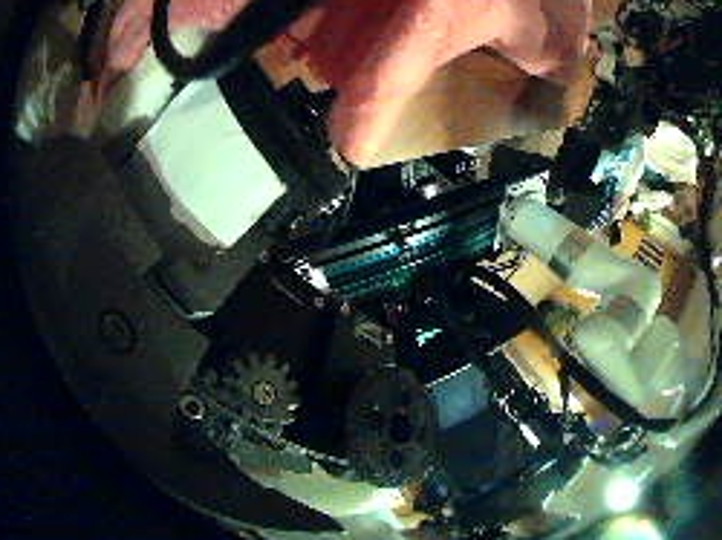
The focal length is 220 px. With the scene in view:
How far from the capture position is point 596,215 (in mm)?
488

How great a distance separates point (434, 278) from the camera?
44.0 cm

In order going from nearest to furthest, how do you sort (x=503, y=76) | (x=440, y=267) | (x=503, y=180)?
1. (x=503, y=76)
2. (x=503, y=180)
3. (x=440, y=267)

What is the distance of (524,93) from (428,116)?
135 mm

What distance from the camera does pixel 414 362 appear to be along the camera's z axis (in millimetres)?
398

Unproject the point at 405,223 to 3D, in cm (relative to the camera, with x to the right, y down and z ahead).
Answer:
(6.6, -6.6, 31.8)

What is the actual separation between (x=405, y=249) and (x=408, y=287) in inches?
4.11

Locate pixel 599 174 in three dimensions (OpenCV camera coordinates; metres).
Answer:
(0.734, -0.207, 0.382)

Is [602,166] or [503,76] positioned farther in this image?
[602,166]

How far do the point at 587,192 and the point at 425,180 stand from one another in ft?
1.916

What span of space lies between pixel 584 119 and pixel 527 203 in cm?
21.7

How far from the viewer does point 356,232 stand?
32.5cm

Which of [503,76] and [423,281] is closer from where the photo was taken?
[503,76]

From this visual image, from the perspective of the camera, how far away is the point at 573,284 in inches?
10.55

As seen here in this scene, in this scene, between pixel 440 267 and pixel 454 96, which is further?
pixel 440 267

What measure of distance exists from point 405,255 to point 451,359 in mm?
197

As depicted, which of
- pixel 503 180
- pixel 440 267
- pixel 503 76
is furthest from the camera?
pixel 440 267

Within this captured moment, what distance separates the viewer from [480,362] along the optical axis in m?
0.294

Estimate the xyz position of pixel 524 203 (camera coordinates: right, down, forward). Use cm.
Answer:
(30.4, -10.0, 32.7)

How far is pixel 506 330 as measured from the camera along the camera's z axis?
356 millimetres

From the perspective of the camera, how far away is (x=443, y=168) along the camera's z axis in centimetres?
34.6

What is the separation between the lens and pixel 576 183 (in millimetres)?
495
